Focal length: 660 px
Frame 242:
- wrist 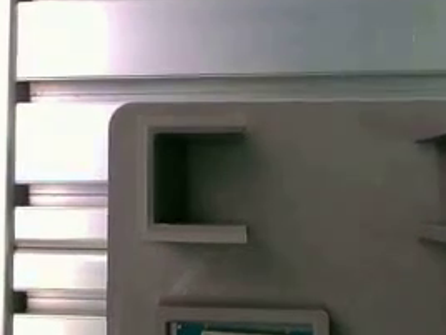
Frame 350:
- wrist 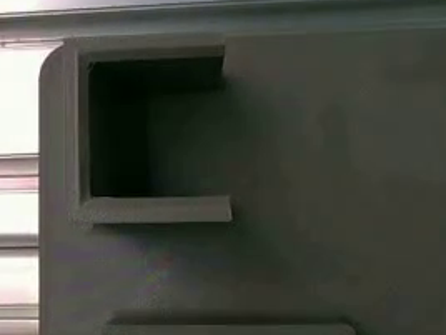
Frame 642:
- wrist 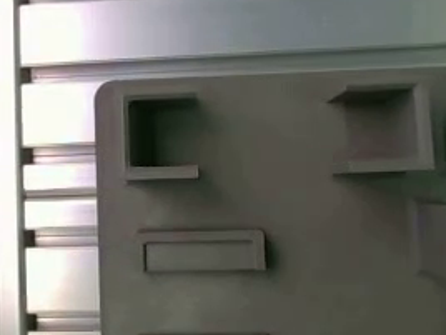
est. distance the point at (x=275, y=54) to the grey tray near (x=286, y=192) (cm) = 6.6
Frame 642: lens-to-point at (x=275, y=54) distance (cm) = 32.1
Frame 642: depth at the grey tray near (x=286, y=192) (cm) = 31.9
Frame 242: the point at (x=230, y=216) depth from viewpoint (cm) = 23.9
